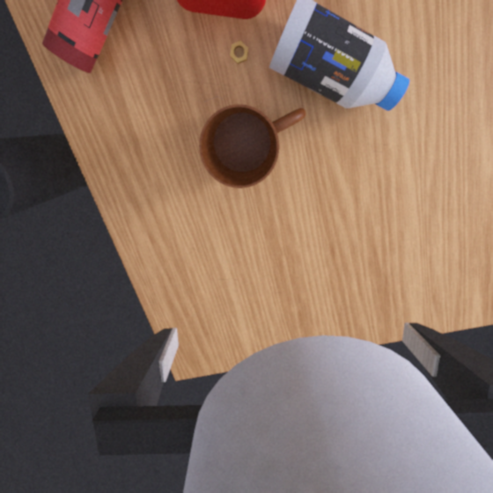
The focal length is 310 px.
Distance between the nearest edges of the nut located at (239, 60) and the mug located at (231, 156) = 4.2 cm
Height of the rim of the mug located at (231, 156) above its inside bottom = 5.8 cm
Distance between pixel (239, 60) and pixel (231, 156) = 9.1 cm
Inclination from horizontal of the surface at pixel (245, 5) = 90 deg
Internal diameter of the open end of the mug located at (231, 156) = 6.8 cm
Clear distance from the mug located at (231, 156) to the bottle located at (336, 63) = 1.8 cm
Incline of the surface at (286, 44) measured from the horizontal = 25 deg
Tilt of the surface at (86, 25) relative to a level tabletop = 38 deg
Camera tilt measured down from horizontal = 68 deg
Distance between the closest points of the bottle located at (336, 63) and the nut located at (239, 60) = 2.4 cm
